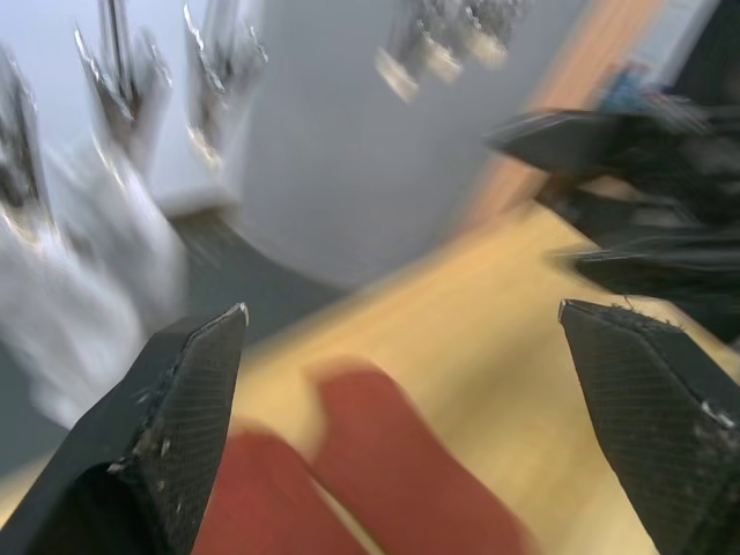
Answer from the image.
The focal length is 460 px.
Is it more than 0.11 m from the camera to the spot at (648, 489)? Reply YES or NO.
NO
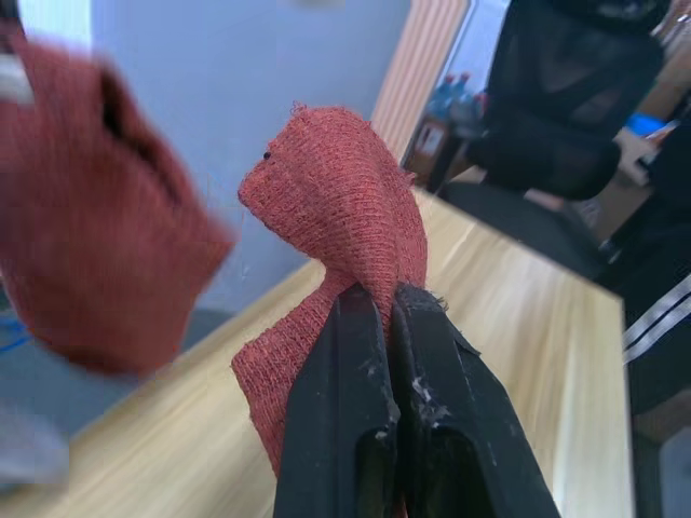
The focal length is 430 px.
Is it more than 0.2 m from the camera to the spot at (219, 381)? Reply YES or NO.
YES
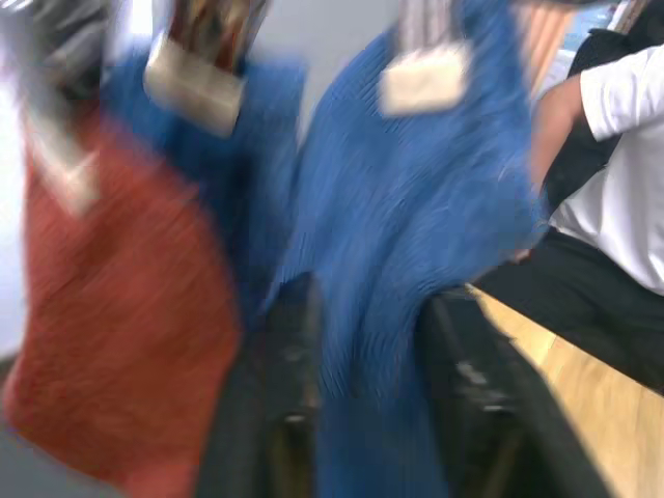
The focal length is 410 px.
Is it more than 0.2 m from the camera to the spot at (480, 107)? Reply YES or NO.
NO
